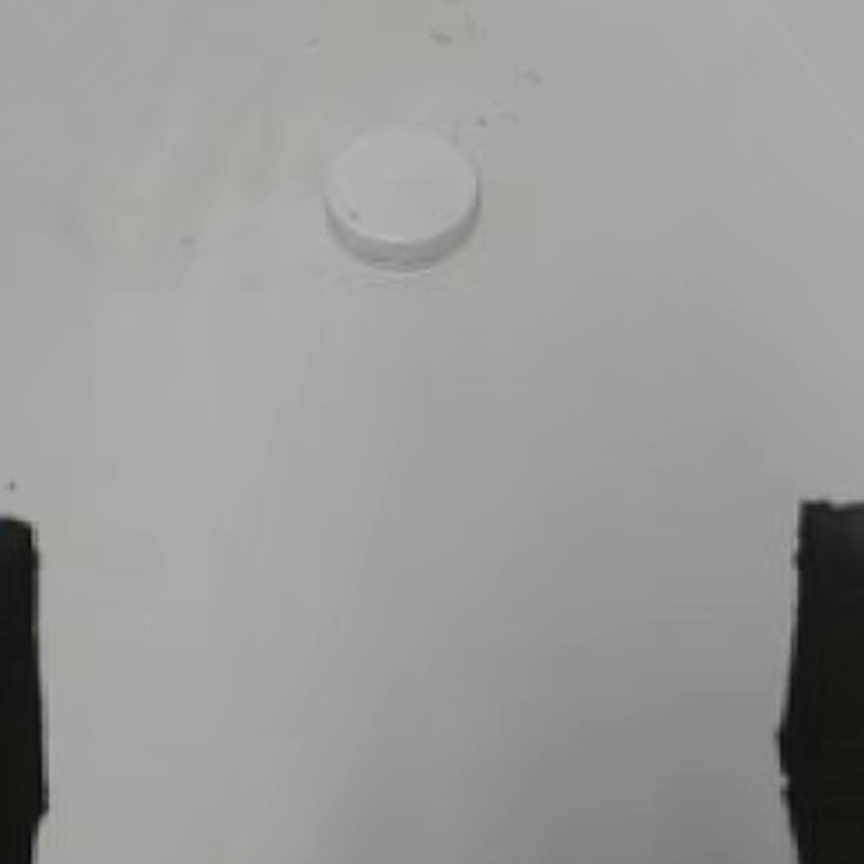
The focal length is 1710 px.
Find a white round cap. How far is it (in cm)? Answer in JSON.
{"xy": [404, 190], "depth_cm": 43.8}
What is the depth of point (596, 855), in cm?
34.1
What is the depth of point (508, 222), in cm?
43.7
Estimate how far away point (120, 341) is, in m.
0.411
